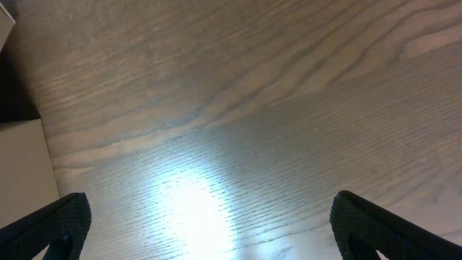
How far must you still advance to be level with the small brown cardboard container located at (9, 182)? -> 11.5 centimetres
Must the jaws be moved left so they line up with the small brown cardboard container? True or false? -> true
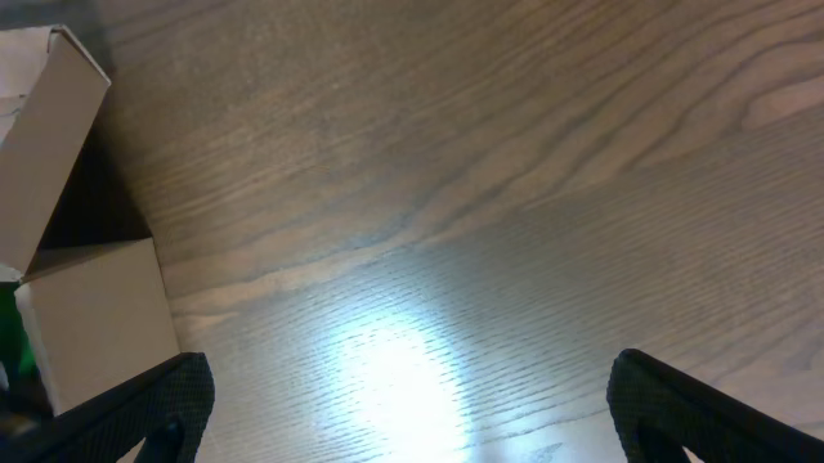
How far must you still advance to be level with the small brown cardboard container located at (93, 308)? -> 12.0 centimetres
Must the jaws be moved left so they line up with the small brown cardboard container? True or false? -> true
